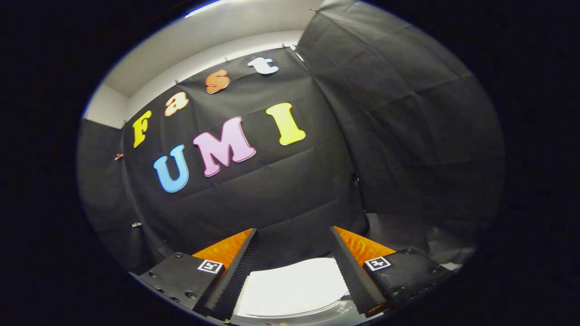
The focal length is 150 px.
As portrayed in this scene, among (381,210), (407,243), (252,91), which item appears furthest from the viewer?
(252,91)

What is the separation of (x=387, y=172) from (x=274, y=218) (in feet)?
2.20

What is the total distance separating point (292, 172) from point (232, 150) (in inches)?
14.72

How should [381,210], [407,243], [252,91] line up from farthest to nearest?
[252,91]
[381,210]
[407,243]

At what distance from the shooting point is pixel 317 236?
811mm

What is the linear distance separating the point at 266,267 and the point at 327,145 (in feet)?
3.22

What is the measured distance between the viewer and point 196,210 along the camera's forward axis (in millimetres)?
750

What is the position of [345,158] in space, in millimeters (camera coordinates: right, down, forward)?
(307, -72, 859)

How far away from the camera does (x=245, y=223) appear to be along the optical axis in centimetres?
77.0

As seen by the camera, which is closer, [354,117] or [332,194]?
[354,117]

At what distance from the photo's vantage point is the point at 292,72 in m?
0.86

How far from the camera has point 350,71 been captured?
22.13 inches

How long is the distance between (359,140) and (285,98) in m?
0.54

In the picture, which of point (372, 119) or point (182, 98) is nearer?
point (372, 119)

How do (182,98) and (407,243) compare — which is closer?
(407,243)

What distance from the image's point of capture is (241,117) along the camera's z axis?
811 mm

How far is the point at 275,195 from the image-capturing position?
0.80 m

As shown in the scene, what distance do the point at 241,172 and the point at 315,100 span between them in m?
0.68

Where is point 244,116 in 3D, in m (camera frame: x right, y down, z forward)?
(-0.298, -0.365, 0.813)

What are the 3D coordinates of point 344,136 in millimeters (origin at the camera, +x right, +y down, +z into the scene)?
(305, -232, 853)

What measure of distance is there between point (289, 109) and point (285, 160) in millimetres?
357

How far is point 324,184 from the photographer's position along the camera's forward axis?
83.3 cm

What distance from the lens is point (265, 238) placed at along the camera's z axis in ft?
2.53
